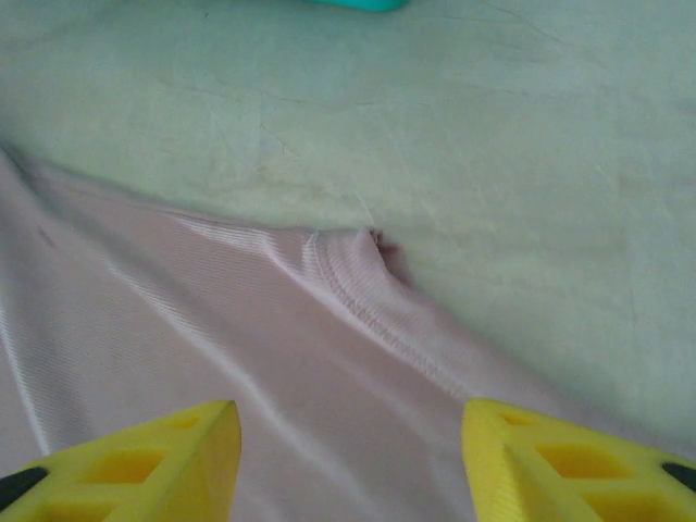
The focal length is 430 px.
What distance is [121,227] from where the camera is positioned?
23.1cm

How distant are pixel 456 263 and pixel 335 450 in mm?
89

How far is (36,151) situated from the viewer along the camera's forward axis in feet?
0.87

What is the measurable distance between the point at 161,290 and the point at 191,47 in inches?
5.24

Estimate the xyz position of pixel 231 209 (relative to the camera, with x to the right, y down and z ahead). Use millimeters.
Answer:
(-54, -26, 207)

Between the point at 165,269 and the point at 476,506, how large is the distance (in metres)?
0.18

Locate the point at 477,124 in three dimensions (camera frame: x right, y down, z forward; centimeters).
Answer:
(5.4, -5.5, 17.1)

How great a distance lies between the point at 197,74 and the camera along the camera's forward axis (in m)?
0.23

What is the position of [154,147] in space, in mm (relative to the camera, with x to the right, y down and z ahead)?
(-102, -62, 230)

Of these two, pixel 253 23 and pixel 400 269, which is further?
pixel 253 23

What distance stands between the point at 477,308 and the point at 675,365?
0.209 feet

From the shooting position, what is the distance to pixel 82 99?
0.843 ft

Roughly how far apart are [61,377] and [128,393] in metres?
0.05

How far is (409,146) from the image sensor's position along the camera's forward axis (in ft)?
0.59

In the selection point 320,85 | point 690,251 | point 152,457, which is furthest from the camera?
point 320,85

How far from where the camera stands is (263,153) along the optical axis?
205 millimetres

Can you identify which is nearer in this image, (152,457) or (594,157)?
(152,457)

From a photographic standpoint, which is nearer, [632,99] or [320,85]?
[632,99]

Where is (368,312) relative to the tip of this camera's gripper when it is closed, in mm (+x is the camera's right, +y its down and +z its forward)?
(9, -15, 83)

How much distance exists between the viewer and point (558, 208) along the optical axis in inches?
6.14

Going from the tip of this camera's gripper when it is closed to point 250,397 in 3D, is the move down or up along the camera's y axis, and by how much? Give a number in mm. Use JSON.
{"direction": "down", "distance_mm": 25}

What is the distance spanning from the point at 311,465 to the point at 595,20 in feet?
0.68

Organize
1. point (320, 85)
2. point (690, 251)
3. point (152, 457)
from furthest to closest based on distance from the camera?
point (320, 85), point (690, 251), point (152, 457)

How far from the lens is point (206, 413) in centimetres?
8.3

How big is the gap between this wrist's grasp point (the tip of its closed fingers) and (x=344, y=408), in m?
0.08

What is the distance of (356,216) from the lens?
18.4cm

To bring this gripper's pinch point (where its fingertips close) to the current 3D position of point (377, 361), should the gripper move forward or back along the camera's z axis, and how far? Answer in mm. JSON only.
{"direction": "forward", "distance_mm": 78}
